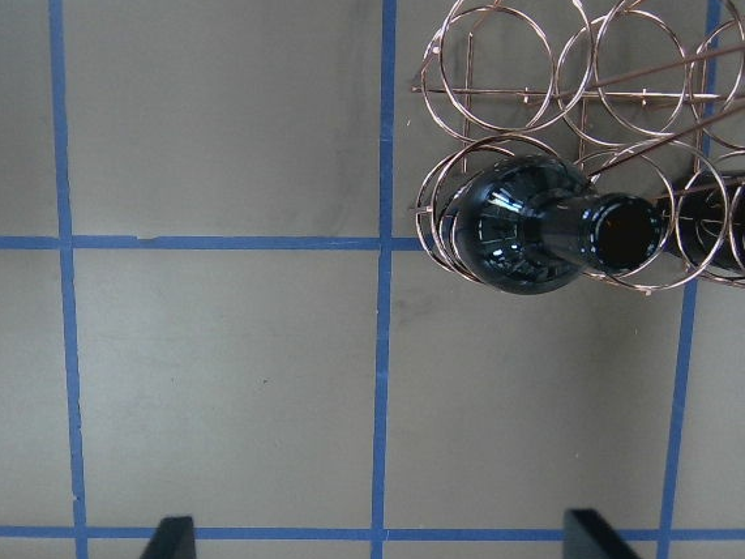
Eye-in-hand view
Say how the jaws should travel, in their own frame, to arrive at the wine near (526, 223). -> Right 7.6 centimetres; up 8.4 centimetres; forward 11.9 centimetres
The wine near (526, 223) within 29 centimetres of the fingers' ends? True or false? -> True
